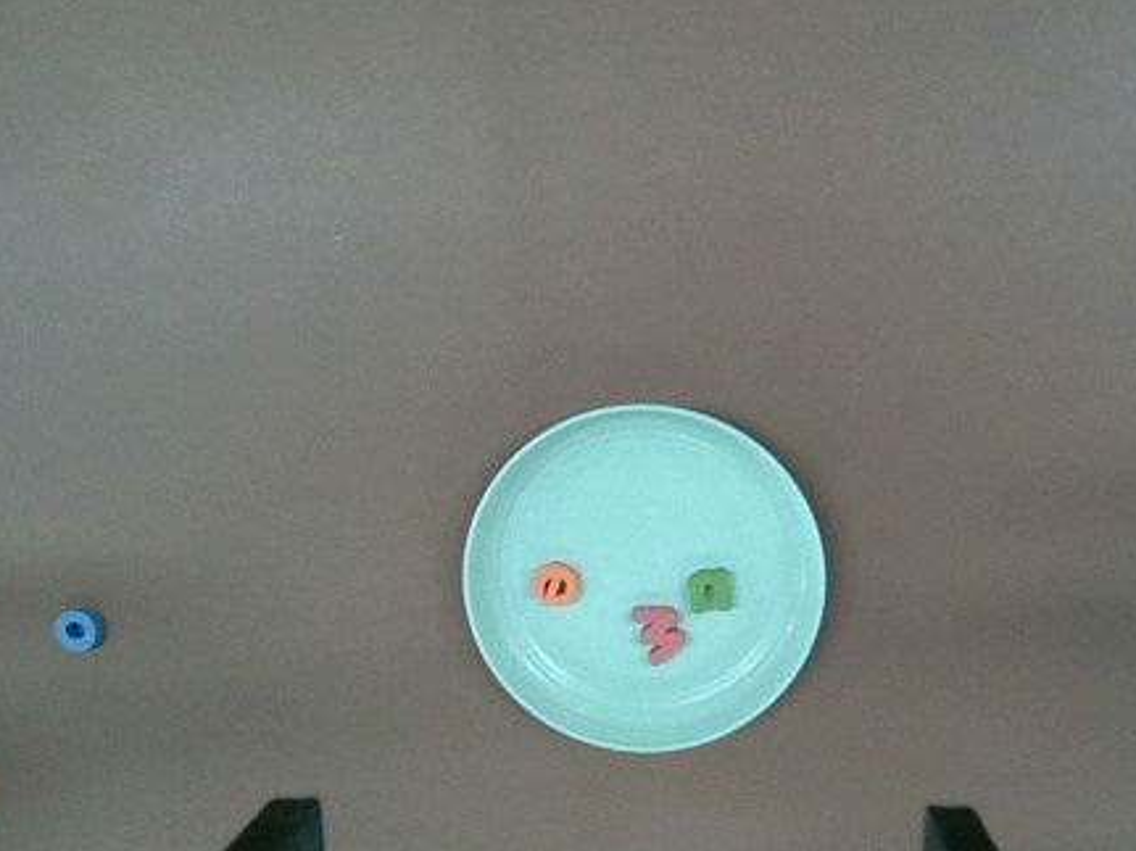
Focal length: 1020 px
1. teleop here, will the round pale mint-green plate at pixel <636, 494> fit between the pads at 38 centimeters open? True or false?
true
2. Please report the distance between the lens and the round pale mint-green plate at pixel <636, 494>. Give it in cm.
The depth is 56.9 centimeters.
